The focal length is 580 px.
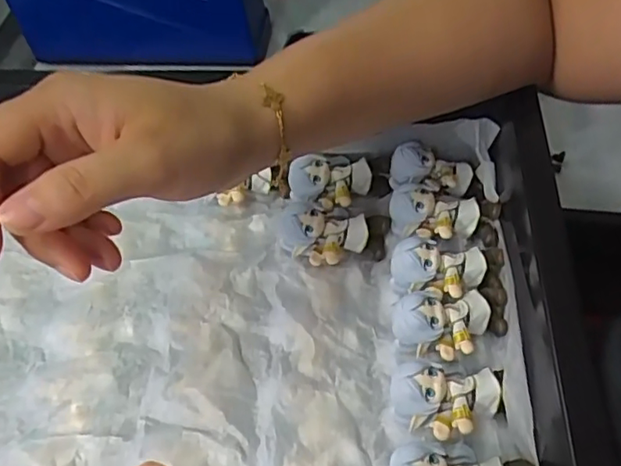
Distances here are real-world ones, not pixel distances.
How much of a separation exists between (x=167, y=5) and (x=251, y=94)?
26.8 centimetres

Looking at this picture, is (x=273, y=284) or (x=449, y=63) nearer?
(x=449, y=63)

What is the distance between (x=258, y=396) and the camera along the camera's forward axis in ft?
0.992

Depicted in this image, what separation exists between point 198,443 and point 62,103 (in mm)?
172

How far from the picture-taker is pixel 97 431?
0.987ft

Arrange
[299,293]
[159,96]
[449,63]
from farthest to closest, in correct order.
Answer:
[299,293], [449,63], [159,96]

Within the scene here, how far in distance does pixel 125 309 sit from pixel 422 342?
0.169m

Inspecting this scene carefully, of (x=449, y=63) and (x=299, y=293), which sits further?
(x=299, y=293)

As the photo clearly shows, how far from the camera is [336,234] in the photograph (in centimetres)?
33.6

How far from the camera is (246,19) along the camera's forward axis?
0.504m

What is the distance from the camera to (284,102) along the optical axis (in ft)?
0.792

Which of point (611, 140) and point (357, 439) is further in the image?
point (611, 140)

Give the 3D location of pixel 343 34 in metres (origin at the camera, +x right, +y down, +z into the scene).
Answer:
(0.016, -0.094, 0.275)

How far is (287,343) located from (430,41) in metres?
0.176

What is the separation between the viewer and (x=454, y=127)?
0.358 metres

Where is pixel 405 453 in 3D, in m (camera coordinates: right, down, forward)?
(0.041, 0.096, 0.252)

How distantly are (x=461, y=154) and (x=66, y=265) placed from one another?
0.256 meters

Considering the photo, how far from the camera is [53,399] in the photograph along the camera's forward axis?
1.011 feet

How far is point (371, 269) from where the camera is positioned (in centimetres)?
34.8

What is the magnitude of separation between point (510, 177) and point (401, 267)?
95mm

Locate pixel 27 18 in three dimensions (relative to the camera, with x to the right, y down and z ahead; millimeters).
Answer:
(-224, -170, 471)

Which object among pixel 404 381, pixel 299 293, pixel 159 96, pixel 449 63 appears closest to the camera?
pixel 159 96

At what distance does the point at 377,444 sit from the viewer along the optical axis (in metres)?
0.281
